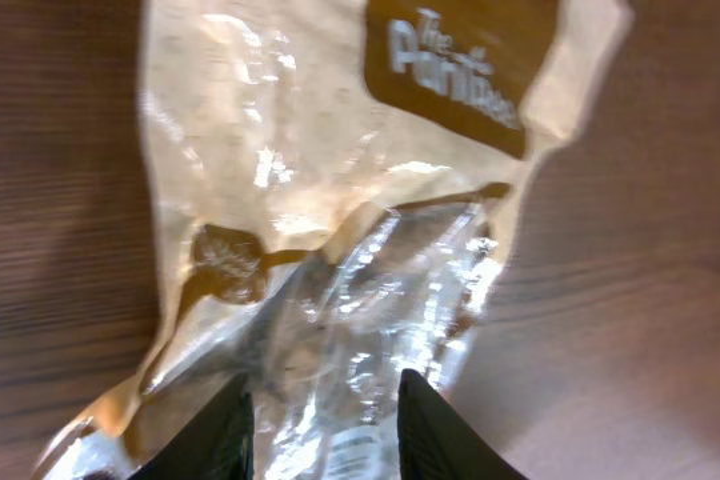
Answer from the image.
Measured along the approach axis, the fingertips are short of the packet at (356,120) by 3.6cm.
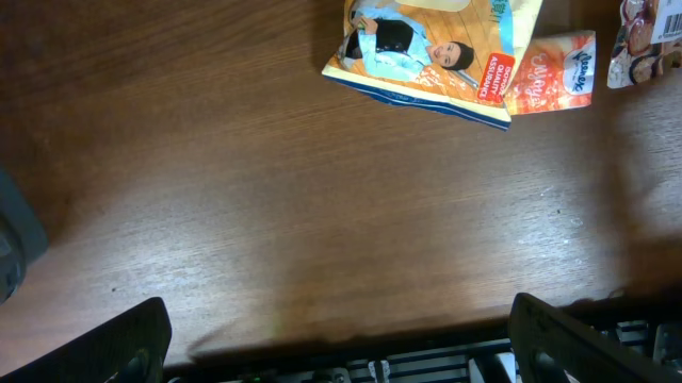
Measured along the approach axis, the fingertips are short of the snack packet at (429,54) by 16.2cm.
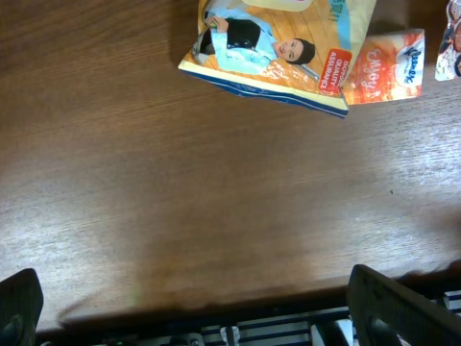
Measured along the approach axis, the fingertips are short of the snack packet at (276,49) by 16.2cm.
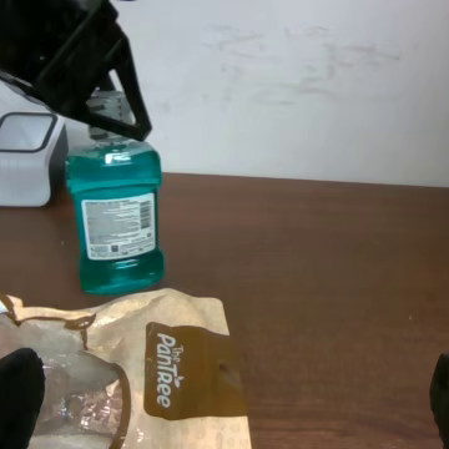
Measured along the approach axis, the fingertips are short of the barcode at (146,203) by 24.4cm.
